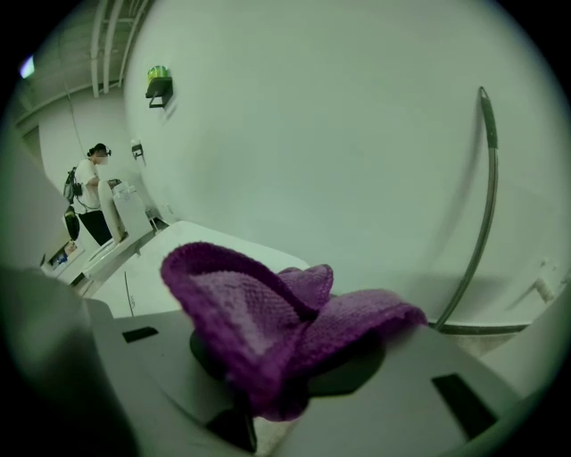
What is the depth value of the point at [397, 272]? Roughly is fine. about 0.31 m
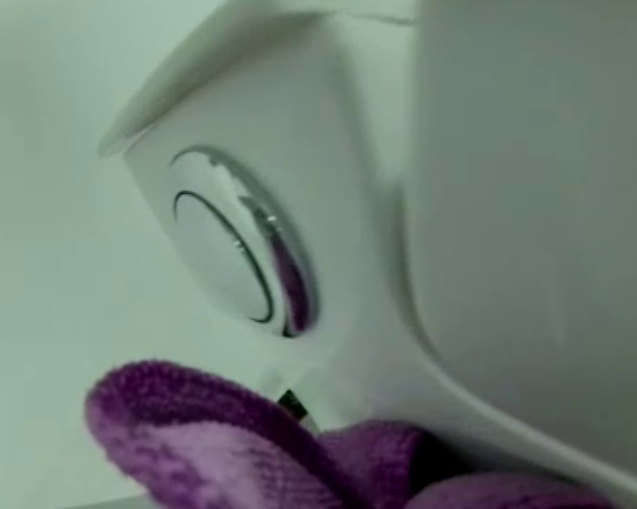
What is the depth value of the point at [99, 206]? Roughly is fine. about 0.27 m
